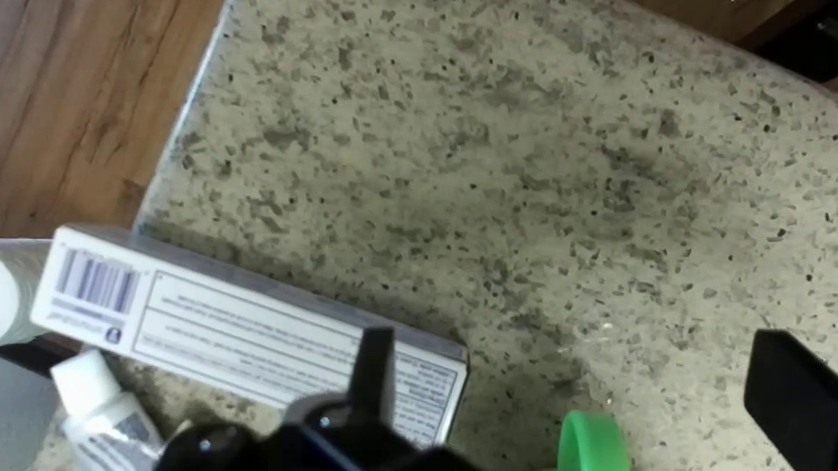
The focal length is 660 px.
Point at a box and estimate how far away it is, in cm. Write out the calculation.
Position in the image: (135, 297)
Opposite edges: (45, 266), (457, 404)
Apparent size = √((457 − 45)² + (404 − 266)²) = 434 px
Actual size ≈ 14.0 cm
Depth = focal length × actual size ÷ apparent size = 660 × 14.0 ÷ 434 = 21.3 cm
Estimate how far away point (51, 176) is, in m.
1.019
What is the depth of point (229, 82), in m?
0.235
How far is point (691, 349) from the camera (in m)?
0.242
